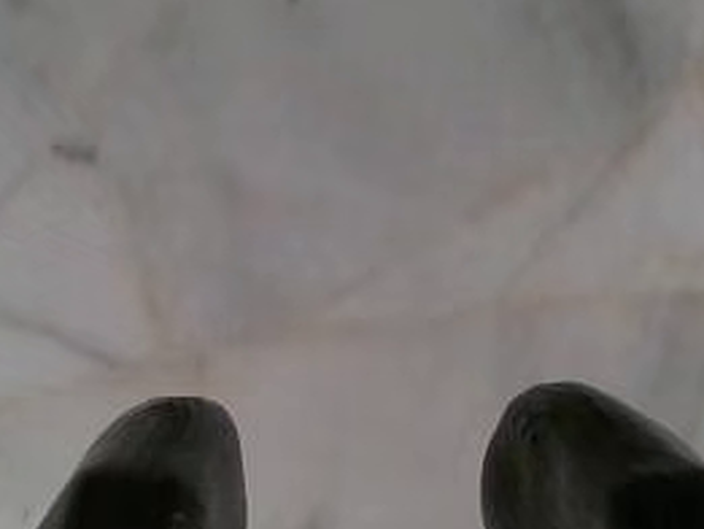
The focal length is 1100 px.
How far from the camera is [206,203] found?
0.728m

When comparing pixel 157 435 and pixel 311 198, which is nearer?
pixel 157 435

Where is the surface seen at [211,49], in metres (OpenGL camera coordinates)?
(-0.097, 0.145, -0.759)

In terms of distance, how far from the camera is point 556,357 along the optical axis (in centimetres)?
67.9

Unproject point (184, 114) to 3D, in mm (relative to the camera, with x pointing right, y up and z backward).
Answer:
(-114, 100, -748)

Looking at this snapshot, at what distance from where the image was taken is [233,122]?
74.1 cm

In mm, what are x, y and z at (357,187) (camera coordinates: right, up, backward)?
(3, 48, -719)

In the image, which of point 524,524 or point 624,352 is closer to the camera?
point 524,524

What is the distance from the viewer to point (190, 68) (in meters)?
0.757

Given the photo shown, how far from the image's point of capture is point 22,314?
0.726m

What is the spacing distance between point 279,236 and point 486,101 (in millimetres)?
160

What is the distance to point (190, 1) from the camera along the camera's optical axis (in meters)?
0.773

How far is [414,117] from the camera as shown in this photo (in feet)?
2.384

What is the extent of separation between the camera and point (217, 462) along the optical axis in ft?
0.279

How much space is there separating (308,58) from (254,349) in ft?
0.660

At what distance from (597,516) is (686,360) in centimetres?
62.6

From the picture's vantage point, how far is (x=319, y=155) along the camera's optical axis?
0.728m

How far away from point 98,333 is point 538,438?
2.135 ft

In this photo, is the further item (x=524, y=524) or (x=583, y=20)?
(x=583, y=20)

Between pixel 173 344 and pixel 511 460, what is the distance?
625mm

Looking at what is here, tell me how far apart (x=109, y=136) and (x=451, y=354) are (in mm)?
278
